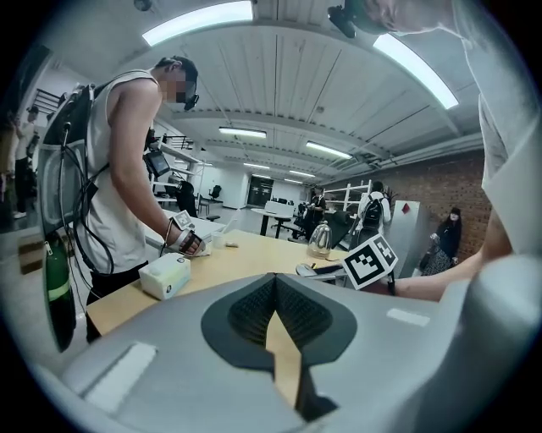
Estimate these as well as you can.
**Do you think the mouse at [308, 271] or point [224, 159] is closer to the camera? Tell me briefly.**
The mouse at [308, 271], it seems.

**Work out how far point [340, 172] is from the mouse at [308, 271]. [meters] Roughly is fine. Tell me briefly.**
About 5.1 meters apart.

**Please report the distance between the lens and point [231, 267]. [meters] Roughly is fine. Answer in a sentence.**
It's 0.5 meters away.

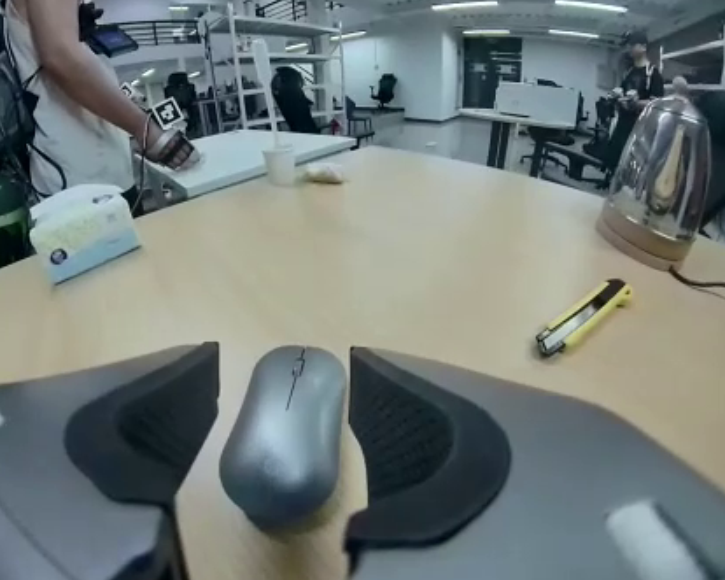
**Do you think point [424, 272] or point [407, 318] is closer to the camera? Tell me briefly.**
Point [407, 318], it seems.

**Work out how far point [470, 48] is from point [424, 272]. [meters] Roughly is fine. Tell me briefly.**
About 6.9 meters apart.

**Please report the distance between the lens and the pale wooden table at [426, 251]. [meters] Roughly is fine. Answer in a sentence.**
It's 0.3 meters away.

